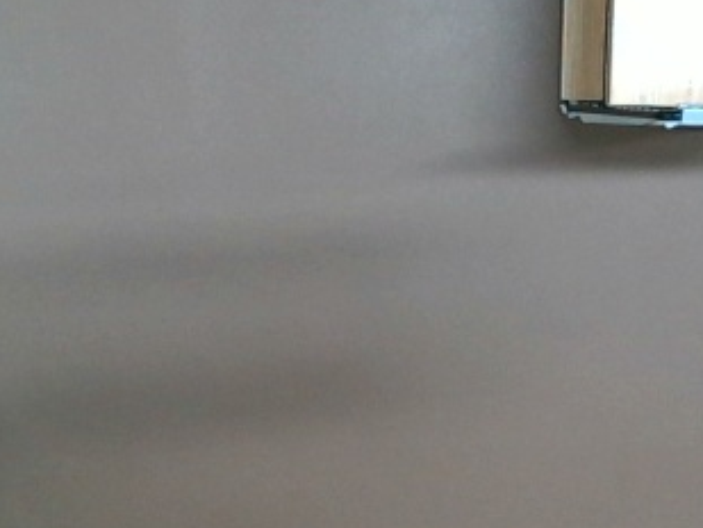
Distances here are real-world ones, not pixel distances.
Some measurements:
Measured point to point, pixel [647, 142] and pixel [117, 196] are 36.9 cm apart.
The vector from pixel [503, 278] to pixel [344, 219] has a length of 12.0 cm.
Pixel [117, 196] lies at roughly 62.5 cm from the camera.
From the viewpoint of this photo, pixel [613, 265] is 61.0 cm away.
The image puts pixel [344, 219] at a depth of 61.7 cm.
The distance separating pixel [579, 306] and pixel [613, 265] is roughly 3.8 cm.
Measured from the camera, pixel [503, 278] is 61.7 cm away.
